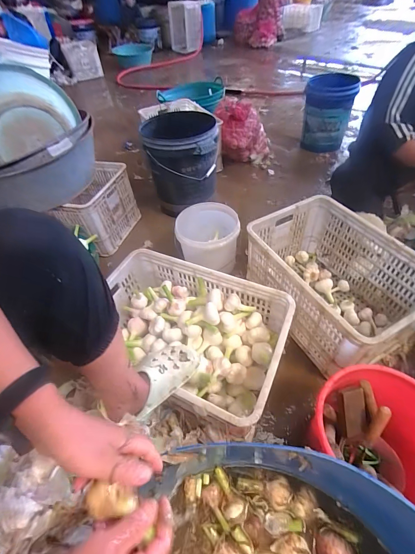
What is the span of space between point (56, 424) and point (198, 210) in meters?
1.031

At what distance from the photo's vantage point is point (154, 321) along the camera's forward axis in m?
0.859

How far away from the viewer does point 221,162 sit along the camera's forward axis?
1.756 m

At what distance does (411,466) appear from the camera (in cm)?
60.3

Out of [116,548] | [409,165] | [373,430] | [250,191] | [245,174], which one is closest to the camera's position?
[116,548]

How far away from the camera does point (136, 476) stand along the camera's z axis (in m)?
0.263

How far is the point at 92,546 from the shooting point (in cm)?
25.7

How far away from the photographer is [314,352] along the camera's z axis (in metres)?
0.902

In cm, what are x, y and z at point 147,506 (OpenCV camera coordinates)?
(-6.2, 23.5, 28.3)

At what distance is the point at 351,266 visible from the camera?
3.425 feet

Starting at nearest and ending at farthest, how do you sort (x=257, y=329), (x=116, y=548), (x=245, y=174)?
1. (x=116, y=548)
2. (x=257, y=329)
3. (x=245, y=174)

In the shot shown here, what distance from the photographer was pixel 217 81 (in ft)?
7.162

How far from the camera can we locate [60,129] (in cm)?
99.9

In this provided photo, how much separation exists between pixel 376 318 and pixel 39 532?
102.9 cm

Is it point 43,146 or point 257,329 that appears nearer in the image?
point 257,329

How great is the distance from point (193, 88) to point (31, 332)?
2.445 metres

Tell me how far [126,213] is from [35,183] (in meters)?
0.457

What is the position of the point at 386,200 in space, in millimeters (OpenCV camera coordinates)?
(915, -392, 1406)

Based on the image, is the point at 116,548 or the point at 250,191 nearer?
the point at 116,548

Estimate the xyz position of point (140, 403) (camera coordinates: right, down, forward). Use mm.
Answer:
(-131, 250, 544)

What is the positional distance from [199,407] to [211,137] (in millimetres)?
1090

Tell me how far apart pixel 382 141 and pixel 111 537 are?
1.316 m
